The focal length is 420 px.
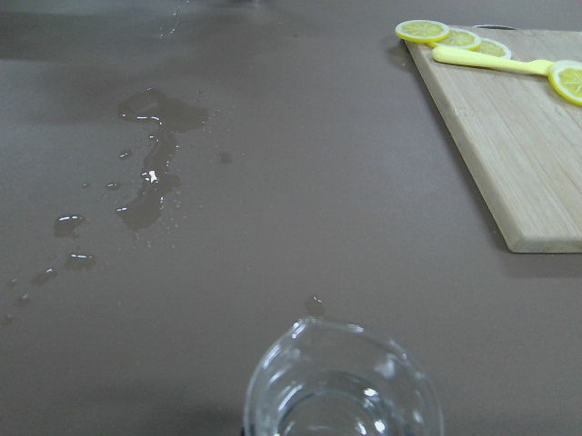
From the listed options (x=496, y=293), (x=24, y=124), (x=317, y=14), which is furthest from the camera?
(x=317, y=14)

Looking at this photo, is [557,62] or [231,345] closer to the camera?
[231,345]

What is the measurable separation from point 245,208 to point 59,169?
14.4 centimetres

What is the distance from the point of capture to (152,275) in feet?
0.833

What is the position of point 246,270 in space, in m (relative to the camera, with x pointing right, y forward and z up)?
(-0.028, 0.261, -0.033)

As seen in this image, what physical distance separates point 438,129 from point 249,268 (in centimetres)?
22.6

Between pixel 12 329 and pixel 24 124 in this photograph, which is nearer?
pixel 12 329

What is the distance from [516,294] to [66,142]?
34.4 cm

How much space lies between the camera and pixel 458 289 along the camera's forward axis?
26.1 centimetres

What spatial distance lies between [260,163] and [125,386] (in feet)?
0.607

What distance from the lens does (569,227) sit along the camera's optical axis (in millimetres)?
280

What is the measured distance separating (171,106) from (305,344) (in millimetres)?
286

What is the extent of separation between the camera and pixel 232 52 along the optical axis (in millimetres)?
455

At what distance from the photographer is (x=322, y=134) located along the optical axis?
0.363 meters

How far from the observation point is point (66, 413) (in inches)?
7.81

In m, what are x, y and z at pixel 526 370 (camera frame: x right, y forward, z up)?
(0.128, 0.228, -0.084)

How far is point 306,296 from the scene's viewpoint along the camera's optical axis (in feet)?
0.823

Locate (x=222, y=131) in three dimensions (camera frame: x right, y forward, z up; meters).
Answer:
(-0.059, 0.357, 0.073)

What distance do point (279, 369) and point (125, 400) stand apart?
96mm

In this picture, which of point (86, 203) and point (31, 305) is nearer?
point (31, 305)

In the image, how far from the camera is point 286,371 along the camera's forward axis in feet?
0.506

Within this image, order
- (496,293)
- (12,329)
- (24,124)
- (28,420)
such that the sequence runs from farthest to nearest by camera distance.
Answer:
(24,124) → (496,293) → (12,329) → (28,420)

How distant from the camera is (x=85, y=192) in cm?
29.8
